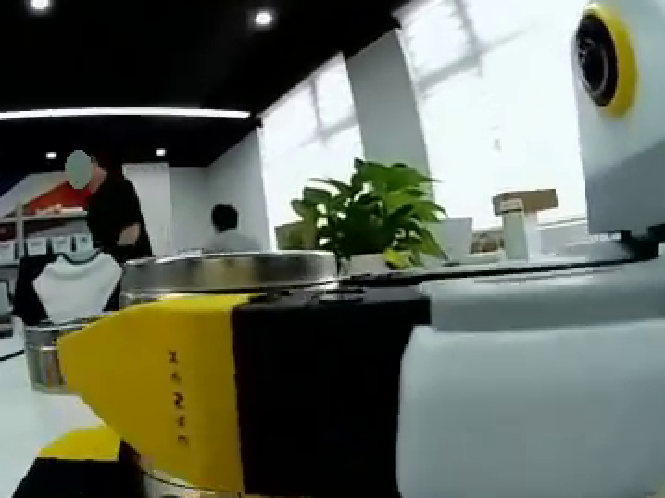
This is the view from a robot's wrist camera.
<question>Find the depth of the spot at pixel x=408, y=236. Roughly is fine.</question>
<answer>95 cm</answer>
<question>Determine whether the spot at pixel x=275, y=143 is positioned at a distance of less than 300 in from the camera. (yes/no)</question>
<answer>yes</answer>
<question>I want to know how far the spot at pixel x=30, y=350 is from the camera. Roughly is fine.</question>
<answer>11 cm</answer>
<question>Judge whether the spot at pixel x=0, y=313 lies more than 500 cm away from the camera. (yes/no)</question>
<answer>no</answer>
